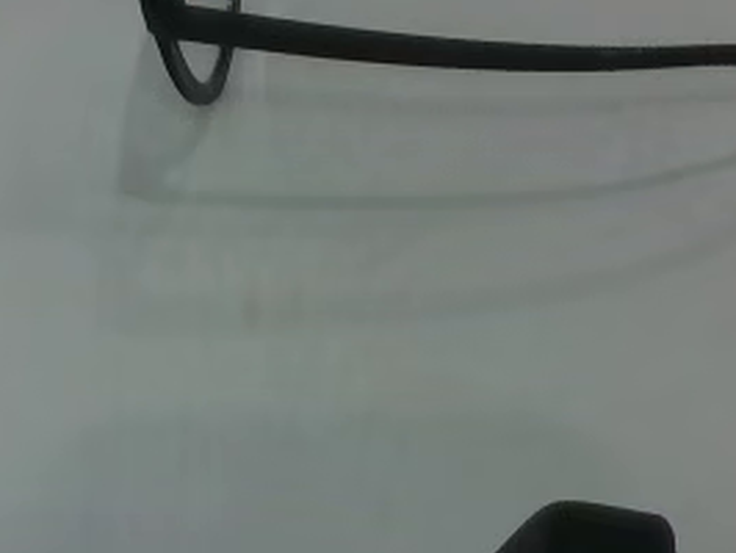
point (70, 344) distance from viewpoint ... 13.2 inches
point-to-point distance point (316, 496)–point (211, 183) ... 3.1 inches
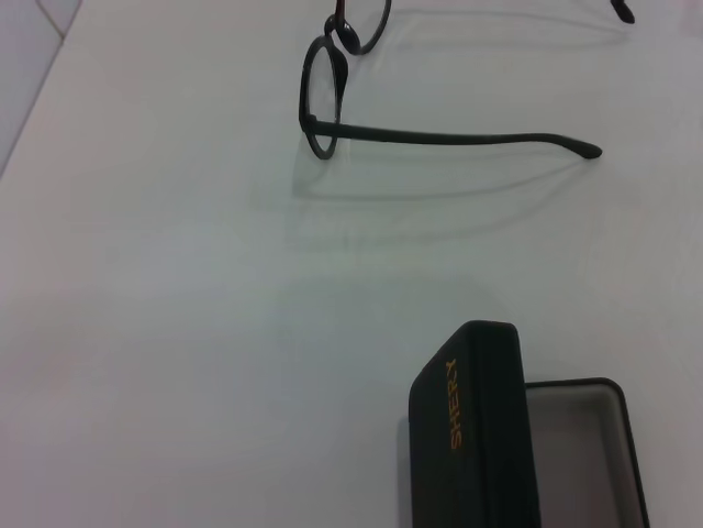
point (148, 127) distance from viewpoint ... 16.1 inches
point-to-point distance point (400, 387)–point (524, 133) ... 5.8 inches
